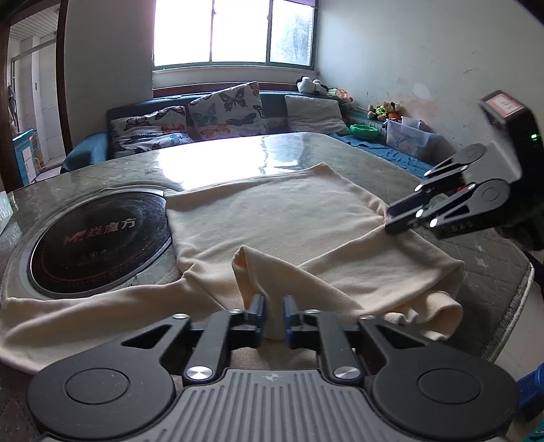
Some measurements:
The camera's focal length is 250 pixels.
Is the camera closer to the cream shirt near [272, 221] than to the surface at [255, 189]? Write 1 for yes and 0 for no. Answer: 1
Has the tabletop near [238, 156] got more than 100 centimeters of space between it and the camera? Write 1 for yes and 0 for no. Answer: 0
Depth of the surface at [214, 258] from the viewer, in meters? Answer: 0.235
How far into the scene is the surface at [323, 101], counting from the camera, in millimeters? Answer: 2110
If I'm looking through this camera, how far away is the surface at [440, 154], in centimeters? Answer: 171.5
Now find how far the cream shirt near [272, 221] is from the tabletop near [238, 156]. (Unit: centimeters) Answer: 26.9
